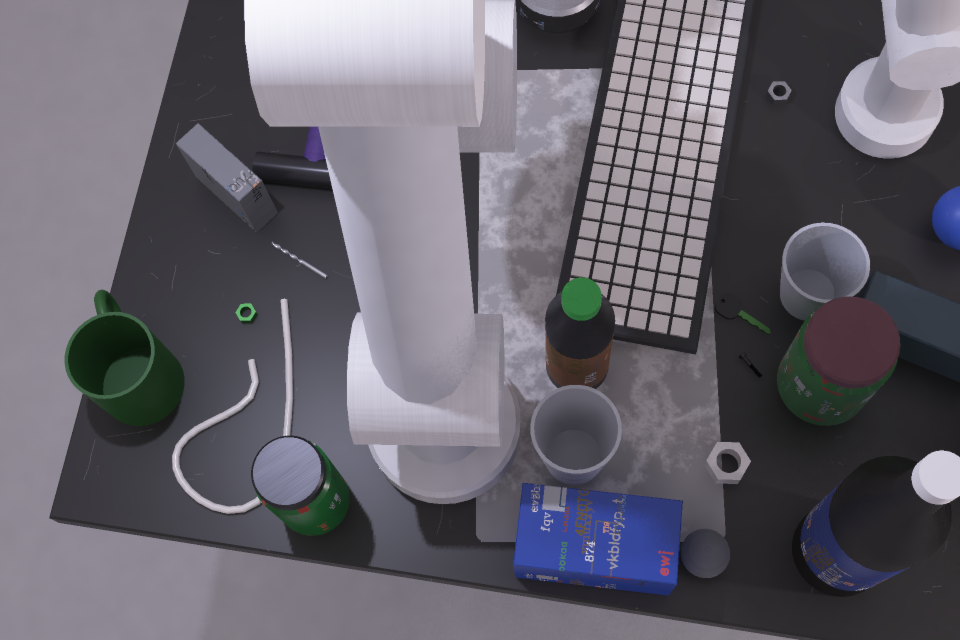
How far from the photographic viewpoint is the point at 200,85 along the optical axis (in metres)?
1.23

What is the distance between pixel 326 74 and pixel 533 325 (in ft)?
1.79

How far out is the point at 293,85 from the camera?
61.5 cm

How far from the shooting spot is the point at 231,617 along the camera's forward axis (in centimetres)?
199.3

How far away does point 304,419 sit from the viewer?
3.651 feet

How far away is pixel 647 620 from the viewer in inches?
77.08

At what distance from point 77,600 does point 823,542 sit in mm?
1427

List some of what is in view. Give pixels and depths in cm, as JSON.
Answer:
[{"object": "box", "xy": [227, 177], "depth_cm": 111.3}]

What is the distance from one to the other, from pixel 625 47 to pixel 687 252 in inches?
8.45

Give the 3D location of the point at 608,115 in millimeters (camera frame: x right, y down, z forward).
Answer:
(119, -189, 1173)

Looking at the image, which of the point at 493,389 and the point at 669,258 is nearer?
the point at 493,389

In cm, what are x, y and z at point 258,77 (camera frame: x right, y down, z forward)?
(-10.7, -11.8, 61.3)

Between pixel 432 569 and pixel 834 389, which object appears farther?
pixel 432 569

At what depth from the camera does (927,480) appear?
2.515 ft

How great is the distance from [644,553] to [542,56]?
49.8cm

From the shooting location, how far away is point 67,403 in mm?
2123

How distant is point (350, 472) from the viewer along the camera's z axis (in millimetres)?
1095

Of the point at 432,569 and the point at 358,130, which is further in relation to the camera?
the point at 432,569
